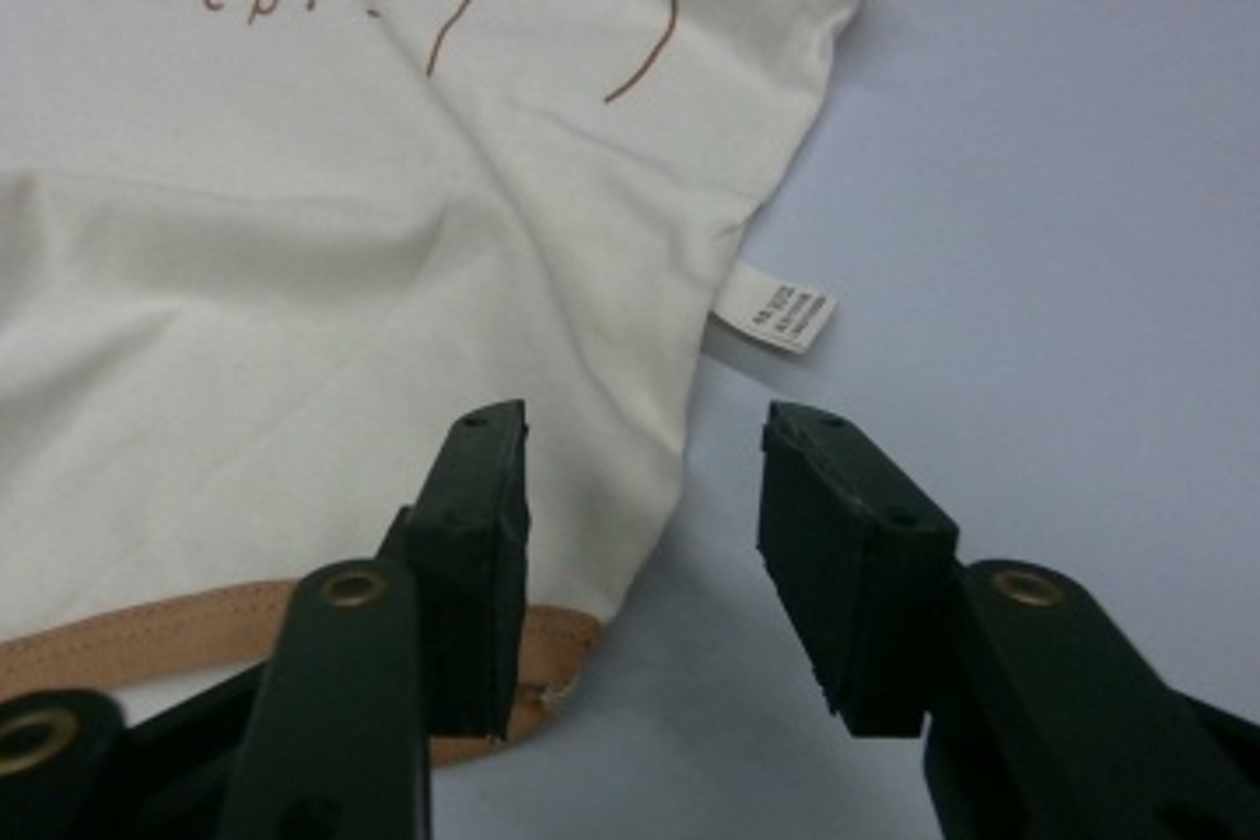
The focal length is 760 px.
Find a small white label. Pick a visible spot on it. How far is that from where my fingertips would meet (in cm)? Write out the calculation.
Where the fingertips would meet: at (643, 463), depth: about 11.2 cm
Small white label: at (778, 313), depth: about 14.8 cm
Ahead = object depth - fingertip depth = 14.8 - 11.2 = 3.6 cm
Right of the fingertips: about 2.9 cm
Down from the fingertips: about -2.7 cm
Straight-line distance = sqrt(ahead^2 + right^2 + down^2) = sqrt(3.6^2 + 2.9^2 + (-2.7)^2) = 5.4 cm
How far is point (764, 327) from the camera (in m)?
0.15
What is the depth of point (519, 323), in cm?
14.8
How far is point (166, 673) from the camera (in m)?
0.11
